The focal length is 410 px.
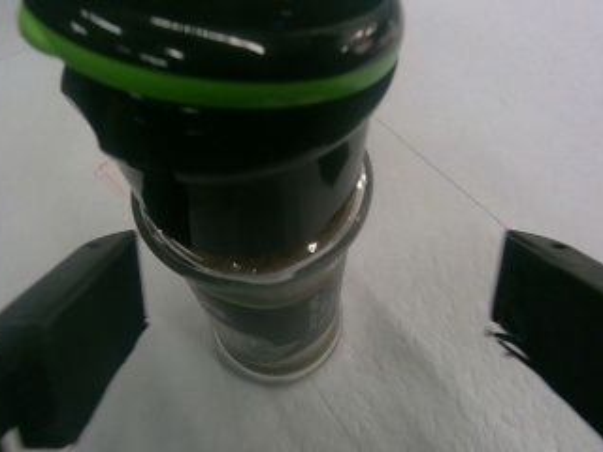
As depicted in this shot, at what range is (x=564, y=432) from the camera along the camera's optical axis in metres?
0.120

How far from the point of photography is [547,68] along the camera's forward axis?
0.675 ft

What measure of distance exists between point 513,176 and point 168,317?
14.5 centimetres

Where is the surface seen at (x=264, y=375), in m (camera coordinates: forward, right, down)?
(0.123, -0.011, 0.045)

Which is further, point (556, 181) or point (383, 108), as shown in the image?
point (383, 108)

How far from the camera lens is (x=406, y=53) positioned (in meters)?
0.215

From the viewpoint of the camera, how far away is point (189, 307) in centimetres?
14.2

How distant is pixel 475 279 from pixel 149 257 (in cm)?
11.9

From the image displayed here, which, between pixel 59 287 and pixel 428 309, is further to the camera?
pixel 428 309

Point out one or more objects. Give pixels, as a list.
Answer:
- jar [277, 283]
- glossy black cap [223, 113]
- green band [211, 85]

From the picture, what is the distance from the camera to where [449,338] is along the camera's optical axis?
135mm

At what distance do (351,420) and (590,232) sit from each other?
0.369ft

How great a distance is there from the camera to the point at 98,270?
73 mm

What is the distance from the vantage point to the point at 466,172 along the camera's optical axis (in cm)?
17.2

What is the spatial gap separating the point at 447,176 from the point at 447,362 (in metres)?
0.076

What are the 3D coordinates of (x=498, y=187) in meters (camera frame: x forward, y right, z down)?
(0.167, 0.078, -0.015)

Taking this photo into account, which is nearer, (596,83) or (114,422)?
(114,422)

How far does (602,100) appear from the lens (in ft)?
0.632
